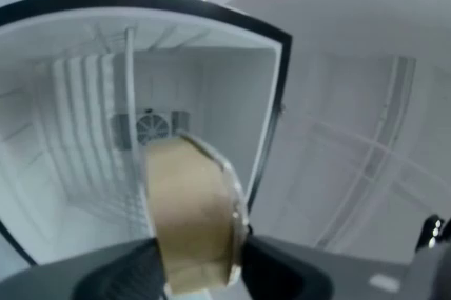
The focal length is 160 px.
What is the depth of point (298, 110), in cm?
227.9
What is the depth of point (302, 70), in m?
2.05
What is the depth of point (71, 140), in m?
0.29
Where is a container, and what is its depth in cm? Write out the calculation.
Location: (191, 212)
Edge pixels: (151, 222), (245, 201)
Apparent size = √((245 − 151)² + (222 − 201)²) = 96 px
Physical size ≈ 5.1 cm
Distance from the camera = focal length × physical size ÷ apparent size = 160 × 5.1 ÷ 96 = 8.5 cm
